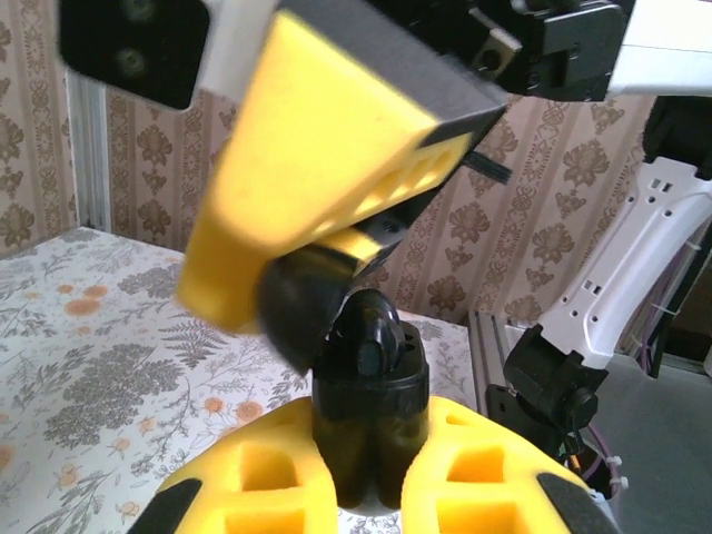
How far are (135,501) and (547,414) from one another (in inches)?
14.74

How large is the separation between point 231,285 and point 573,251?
734 millimetres

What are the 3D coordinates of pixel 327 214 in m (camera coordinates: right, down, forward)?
(-0.005, -0.009, 0.071)

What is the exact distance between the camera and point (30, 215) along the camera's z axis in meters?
0.705

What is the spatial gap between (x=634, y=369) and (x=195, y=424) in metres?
0.683

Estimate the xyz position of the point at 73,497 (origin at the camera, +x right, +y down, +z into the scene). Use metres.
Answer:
(-0.232, 0.187, 0.348)

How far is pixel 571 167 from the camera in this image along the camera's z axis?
66.1 centimetres

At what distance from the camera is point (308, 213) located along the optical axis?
70mm

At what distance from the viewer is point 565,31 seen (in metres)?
0.196

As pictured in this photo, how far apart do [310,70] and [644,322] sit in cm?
77.1

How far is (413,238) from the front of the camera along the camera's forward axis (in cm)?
74.6

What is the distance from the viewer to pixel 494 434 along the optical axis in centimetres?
7.2

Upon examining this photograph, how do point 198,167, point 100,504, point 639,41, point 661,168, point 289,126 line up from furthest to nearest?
1. point 198,167
2. point 661,168
3. point 100,504
4. point 639,41
5. point 289,126

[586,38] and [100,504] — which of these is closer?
[586,38]

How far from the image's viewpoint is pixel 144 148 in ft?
2.519

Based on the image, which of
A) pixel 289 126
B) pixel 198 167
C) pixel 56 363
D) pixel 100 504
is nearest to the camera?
pixel 289 126

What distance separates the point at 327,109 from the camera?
0.070 meters

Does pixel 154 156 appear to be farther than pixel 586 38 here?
Yes

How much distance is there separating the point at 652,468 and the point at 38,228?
0.970 metres

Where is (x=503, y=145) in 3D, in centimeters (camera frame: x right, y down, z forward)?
(22.1, -18.9, 66.5)

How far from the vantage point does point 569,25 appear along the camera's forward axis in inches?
7.60

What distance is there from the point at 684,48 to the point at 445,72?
0.268 m

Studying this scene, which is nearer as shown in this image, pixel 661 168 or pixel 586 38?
pixel 586 38
